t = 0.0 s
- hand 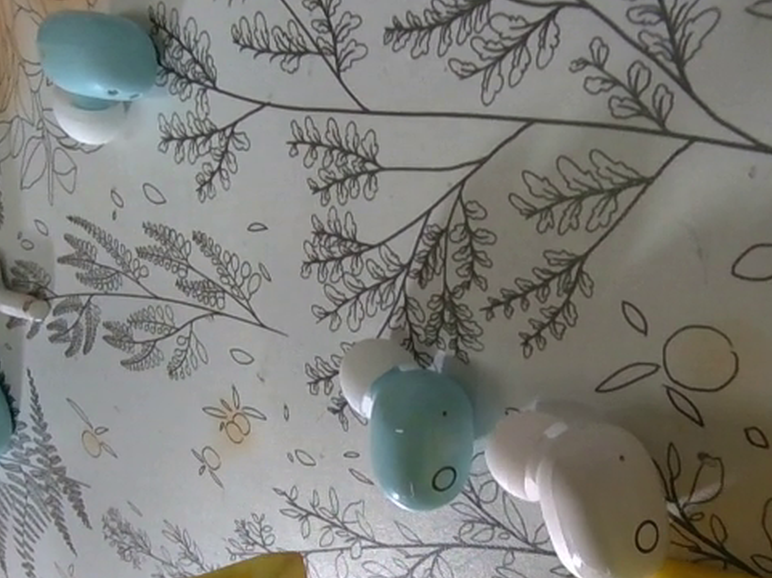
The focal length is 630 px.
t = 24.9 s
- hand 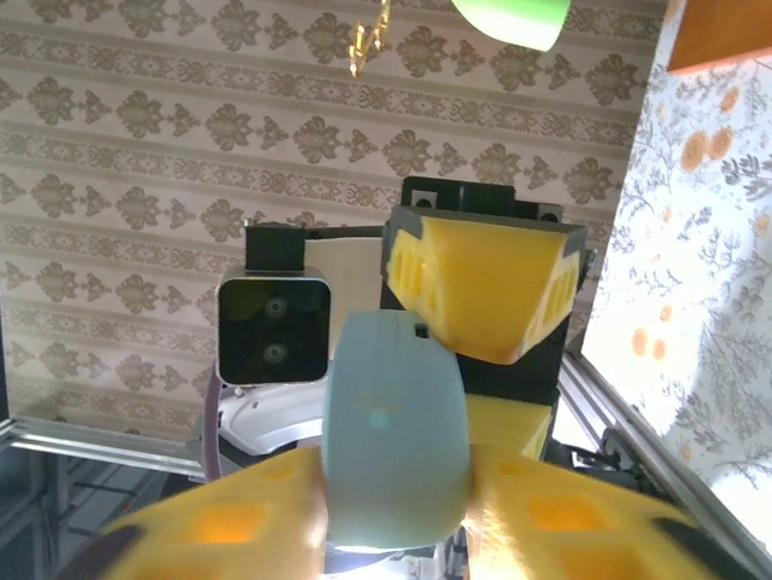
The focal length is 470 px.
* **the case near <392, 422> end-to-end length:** 0.05 m
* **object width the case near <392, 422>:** 0.03 m
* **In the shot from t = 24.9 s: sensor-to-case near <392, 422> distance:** 0.09 m
